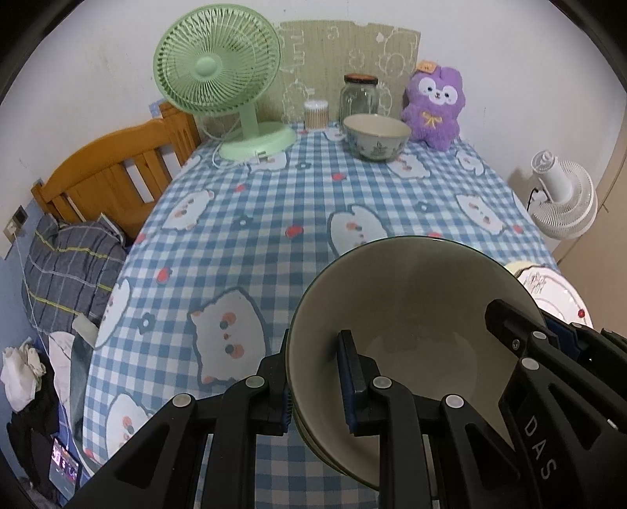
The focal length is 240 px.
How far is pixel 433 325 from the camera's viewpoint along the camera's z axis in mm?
132

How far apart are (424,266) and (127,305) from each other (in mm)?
331

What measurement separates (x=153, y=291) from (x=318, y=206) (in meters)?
0.247

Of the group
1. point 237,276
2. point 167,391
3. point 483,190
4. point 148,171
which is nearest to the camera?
point 167,391

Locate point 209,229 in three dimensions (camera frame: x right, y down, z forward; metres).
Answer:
(-0.149, -0.062, 0.308)

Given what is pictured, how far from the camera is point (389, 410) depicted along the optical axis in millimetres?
63

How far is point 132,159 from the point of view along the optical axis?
0.510m

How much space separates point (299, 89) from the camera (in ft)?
1.440

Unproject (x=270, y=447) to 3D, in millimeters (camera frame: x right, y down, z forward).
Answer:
(-39, 147, 162)

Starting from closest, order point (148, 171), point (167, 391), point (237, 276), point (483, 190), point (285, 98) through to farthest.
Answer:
point (167, 391) < point (237, 276) < point (483, 190) < point (285, 98) < point (148, 171)

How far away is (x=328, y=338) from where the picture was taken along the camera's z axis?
111 mm

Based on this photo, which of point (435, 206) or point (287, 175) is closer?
point (435, 206)

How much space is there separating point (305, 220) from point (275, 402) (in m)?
0.264

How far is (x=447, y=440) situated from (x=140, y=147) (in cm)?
79.1

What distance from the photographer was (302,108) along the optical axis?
483 millimetres

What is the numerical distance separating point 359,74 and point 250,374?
0.568 meters

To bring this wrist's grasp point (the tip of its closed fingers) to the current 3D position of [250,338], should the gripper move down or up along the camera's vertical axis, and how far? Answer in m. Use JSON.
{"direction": "down", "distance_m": 0.028}

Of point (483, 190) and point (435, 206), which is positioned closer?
point (435, 206)

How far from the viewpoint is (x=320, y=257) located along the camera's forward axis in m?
0.273

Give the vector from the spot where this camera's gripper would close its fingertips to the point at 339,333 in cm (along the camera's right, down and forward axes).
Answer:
(1.1, -0.6, -1.9)

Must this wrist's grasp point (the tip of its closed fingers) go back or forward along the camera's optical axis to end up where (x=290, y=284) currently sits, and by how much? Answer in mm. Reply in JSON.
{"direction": "forward", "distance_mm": 123}

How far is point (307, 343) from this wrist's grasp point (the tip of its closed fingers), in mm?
36

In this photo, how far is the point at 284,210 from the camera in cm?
32.2

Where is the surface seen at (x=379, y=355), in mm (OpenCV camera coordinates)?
(37, 48, 133)

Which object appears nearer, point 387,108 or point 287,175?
point 287,175

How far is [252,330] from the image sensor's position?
22.5cm

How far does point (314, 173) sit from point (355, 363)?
0.349 m
